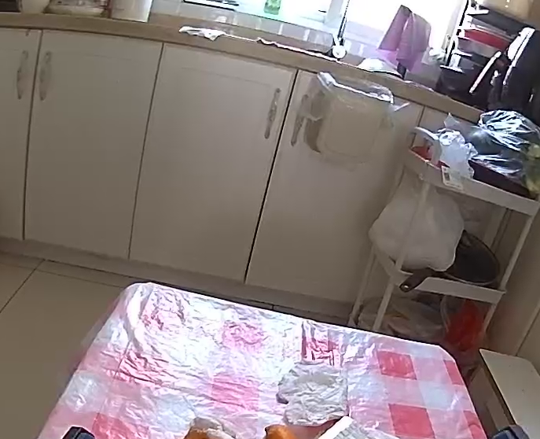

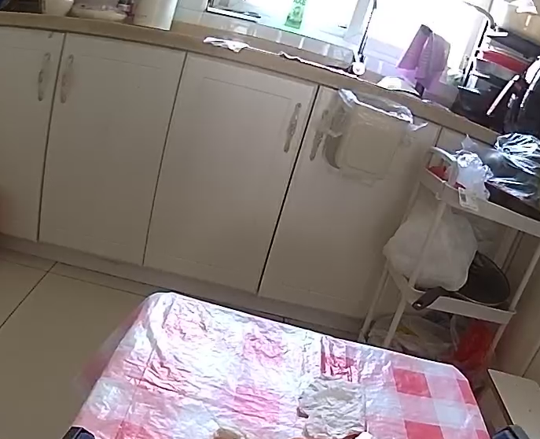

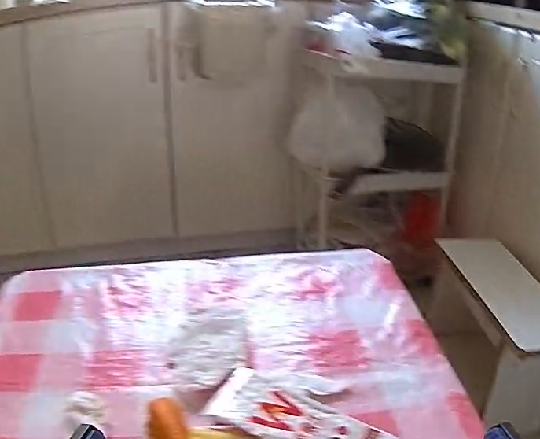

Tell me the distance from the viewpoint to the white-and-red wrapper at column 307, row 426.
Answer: 0.35m
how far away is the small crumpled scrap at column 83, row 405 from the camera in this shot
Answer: 0.37m
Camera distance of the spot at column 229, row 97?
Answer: 1.22m
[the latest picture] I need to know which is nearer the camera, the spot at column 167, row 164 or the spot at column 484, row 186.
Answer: the spot at column 484, row 186
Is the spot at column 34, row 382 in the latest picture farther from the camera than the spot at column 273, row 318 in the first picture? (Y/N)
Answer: N
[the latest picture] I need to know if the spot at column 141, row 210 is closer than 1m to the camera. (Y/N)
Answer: N
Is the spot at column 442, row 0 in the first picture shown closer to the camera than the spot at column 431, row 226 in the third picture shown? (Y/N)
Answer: N
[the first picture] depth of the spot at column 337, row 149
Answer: 1.25m
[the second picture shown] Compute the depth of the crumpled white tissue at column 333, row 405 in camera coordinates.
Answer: 0.55m
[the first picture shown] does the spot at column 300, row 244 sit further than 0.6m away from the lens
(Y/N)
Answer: Y
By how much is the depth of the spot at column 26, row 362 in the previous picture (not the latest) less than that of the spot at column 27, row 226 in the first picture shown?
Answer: 0.39m
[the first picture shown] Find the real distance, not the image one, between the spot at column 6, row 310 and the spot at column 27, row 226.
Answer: 0.32m
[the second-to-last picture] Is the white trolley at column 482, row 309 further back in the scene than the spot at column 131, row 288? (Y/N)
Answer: N
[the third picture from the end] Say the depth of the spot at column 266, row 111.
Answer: 1.32m
